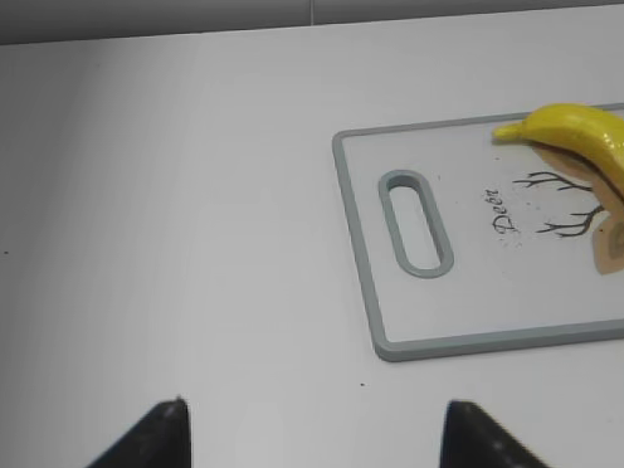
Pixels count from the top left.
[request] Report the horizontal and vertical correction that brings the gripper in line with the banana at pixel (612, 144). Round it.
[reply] The gripper is lined up with the banana at pixel (612, 144) once it moves 22 centimetres to the right and 1 centimetre up.
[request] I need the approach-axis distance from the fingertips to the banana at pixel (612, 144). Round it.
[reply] To be level with the banana at pixel (612, 144), the gripper must still advance 36 centimetres.
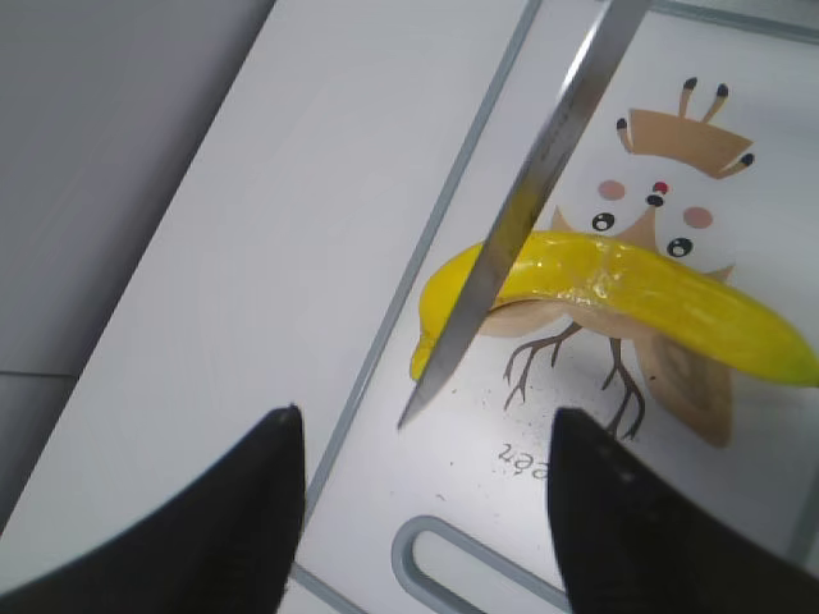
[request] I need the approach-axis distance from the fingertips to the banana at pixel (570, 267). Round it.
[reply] To be level with the banana at pixel (570, 267), the gripper must still advance 18 centimetres.
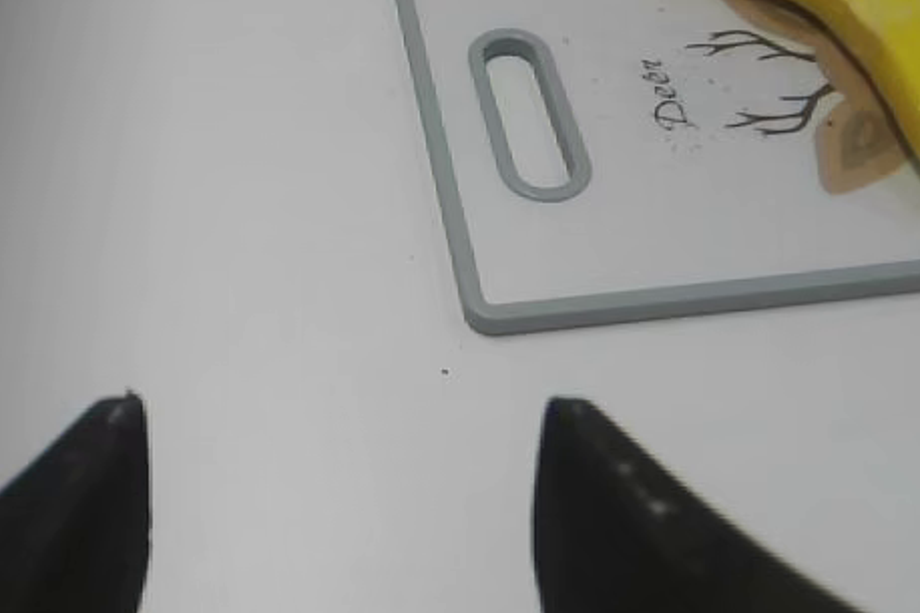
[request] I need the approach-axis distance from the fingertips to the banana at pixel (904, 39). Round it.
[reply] To be level with the banana at pixel (904, 39), the gripper must still advance 33 centimetres.
